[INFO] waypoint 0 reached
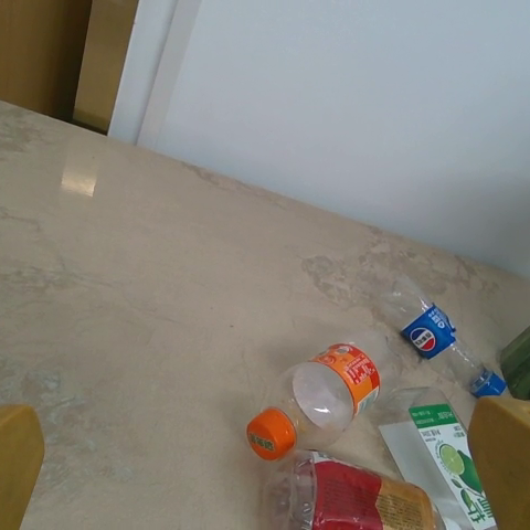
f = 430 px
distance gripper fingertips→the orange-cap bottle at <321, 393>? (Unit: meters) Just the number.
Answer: 0.236
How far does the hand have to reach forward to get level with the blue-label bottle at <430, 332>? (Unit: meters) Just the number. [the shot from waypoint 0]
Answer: 0.307
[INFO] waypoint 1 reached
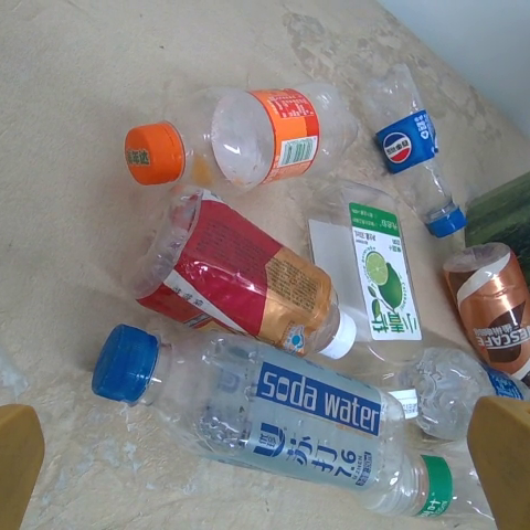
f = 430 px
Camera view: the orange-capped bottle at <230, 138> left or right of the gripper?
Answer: left
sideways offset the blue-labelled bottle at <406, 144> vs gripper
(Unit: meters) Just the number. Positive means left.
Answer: -0.136
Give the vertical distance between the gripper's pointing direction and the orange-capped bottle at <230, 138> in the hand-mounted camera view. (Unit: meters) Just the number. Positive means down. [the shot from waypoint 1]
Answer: -0.030
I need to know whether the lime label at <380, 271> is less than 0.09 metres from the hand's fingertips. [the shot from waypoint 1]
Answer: No.
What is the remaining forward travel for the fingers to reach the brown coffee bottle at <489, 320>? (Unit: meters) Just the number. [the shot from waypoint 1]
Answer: 0.232
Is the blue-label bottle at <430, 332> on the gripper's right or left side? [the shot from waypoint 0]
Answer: right
